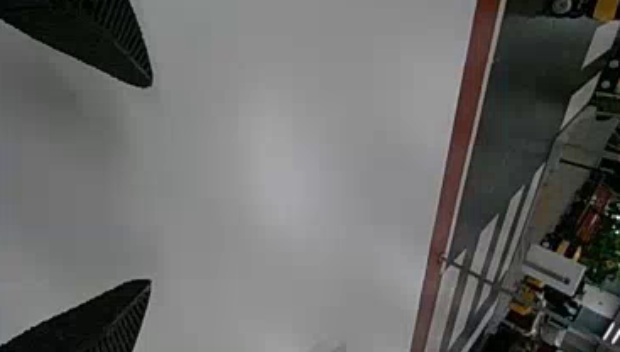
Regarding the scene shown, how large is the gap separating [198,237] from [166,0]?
0.15 m

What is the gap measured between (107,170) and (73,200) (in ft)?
0.08

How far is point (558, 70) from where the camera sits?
4.24 metres

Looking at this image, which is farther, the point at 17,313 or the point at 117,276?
the point at 117,276

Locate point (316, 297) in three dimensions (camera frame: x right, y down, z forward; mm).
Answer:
(8, 139, 418)

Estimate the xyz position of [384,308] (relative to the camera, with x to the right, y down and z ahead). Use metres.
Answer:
(0.120, 0.215, 0.591)

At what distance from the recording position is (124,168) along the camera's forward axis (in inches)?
8.11

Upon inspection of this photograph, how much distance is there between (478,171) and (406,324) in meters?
3.02

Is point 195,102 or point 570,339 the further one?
point 570,339

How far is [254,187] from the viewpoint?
28.7 centimetres

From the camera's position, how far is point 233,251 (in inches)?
11.58

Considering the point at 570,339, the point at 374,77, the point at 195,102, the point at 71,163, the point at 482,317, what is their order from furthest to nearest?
the point at 570,339, the point at 482,317, the point at 374,77, the point at 195,102, the point at 71,163

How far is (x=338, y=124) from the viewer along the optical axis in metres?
0.34

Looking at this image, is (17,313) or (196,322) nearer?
(17,313)

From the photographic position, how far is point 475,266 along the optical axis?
453.6cm

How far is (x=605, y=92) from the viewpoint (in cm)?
676.9

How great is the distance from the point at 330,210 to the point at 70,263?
0.778ft

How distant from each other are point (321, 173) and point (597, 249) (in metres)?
10.89

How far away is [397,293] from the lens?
612mm

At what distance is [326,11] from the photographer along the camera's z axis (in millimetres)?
280

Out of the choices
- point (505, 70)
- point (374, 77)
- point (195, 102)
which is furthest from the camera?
point (505, 70)

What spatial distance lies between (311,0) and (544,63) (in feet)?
14.21

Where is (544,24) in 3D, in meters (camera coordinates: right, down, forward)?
(2.107, -1.359, 3.345)
